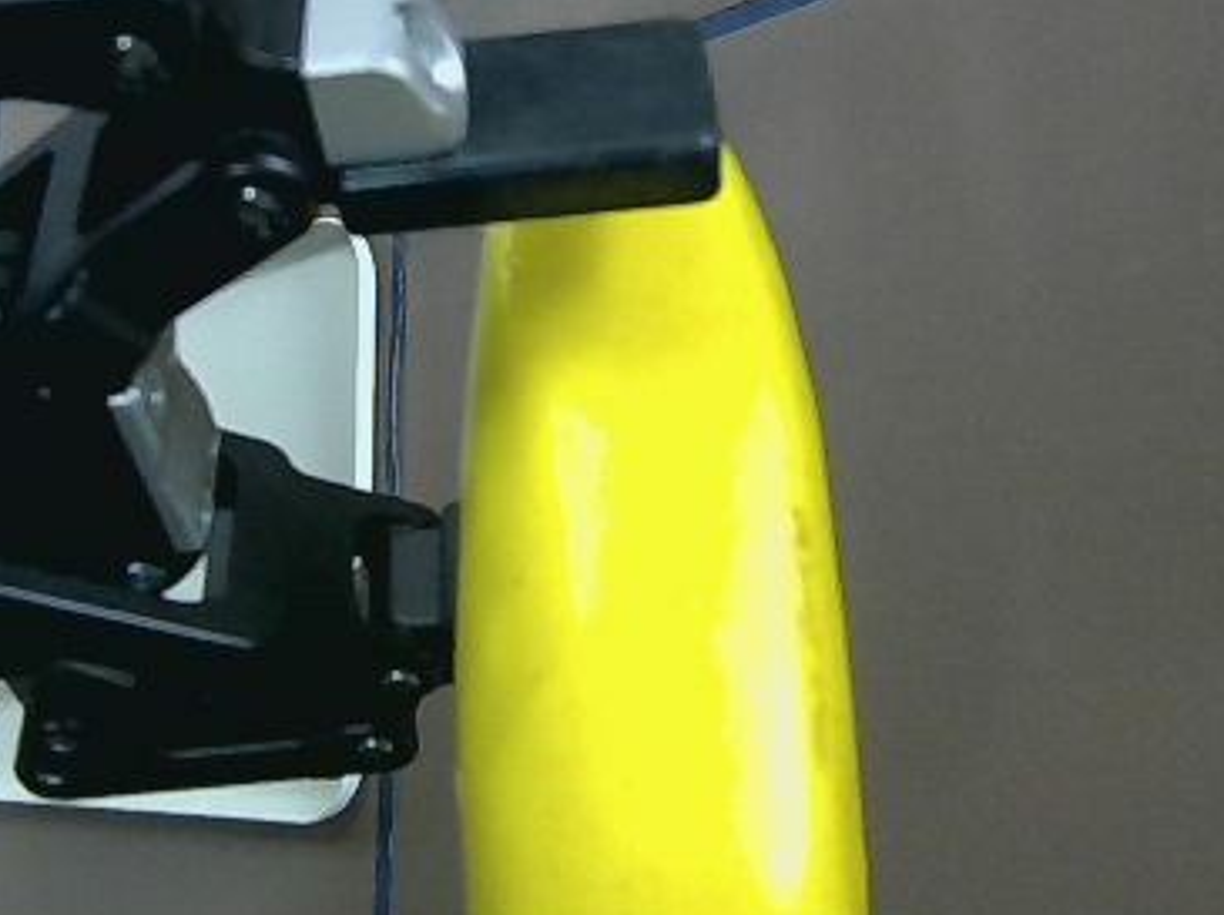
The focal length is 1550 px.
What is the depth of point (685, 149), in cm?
17.1
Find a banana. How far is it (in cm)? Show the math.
Pixel: (655, 695)
Edge pixels: (462, 687), (843, 659)
Apparent span = sqrt((843 - 462)^2 + (687 - 659)^2) = 382 px
Real span ≈ 4.4 cm
Depth = focal length * real span / apparent span = 1550 * 4.4 / 382 = 17.9 cm
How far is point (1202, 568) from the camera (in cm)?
42.0
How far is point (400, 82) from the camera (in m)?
0.17
